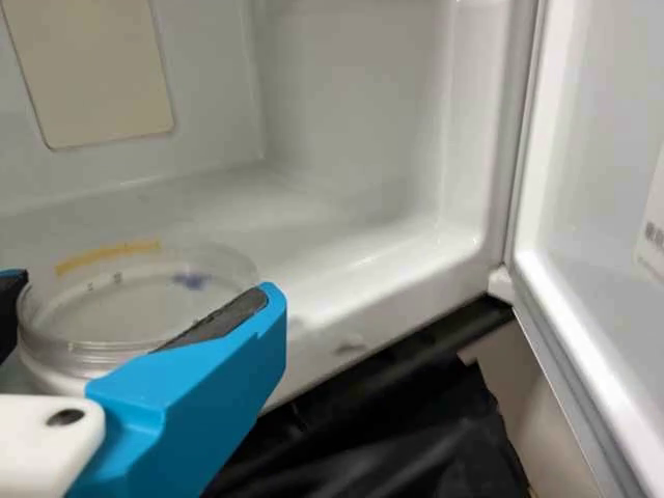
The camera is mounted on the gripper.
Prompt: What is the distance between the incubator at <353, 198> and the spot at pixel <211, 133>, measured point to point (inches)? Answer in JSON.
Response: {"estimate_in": 6.1}

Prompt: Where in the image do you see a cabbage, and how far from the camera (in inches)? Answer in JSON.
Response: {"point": null, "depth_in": null}

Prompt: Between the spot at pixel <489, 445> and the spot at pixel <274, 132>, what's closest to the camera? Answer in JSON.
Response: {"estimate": "spot at pixel <489, 445>"}

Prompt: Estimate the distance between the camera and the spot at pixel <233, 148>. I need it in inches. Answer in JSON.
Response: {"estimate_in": 17.0}

